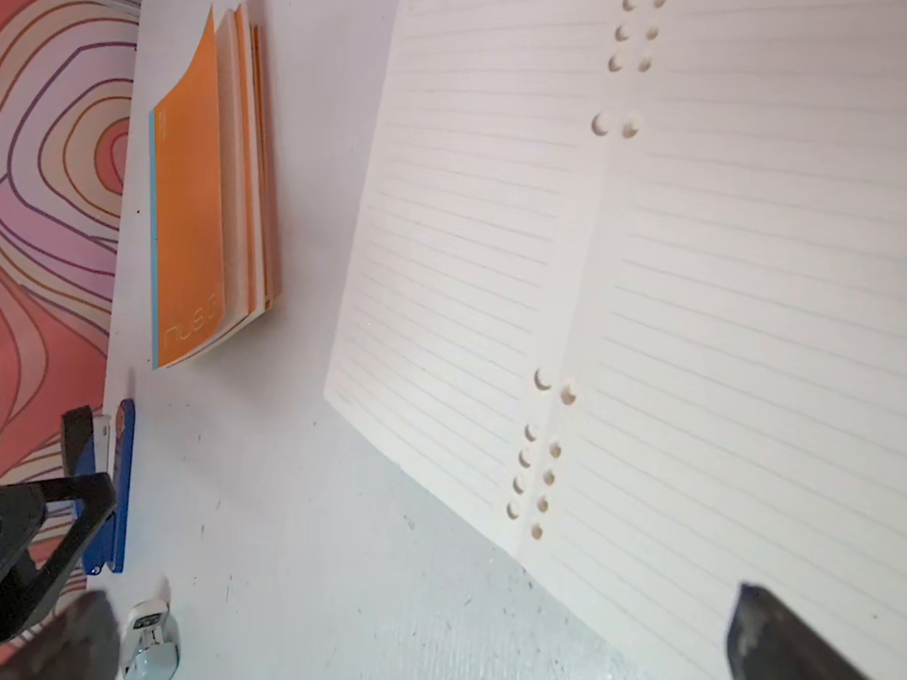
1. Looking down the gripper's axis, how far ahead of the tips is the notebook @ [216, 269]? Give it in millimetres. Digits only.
312
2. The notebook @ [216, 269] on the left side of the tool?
Yes.
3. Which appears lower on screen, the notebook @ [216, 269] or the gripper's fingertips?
The gripper's fingertips.
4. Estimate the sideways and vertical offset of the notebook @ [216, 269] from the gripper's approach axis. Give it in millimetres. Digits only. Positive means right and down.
[-147, 101]
